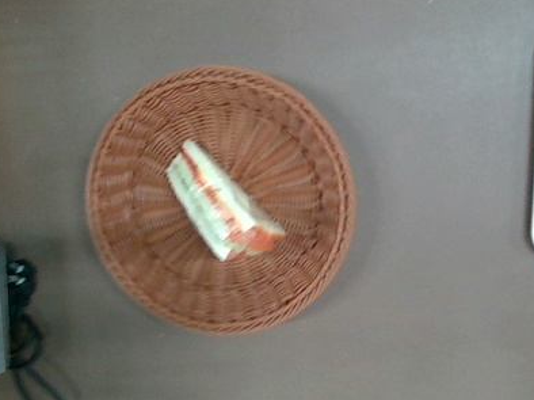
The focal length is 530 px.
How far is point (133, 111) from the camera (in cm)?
55.2
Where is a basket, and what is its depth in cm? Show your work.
Position in the image: (256, 126)
Opposite edges: (125, 105), (317, 296)
Size in pixels = sqrt((317 - 125)^2 + (296 - 105)^2) = 271 px
True size: about 29.0 cm
Distance = focal length * true size / size in pixels = 530 * 29.0 / 271 = 56.7 cm
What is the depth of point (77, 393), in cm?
67.8
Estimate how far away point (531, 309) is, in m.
0.65
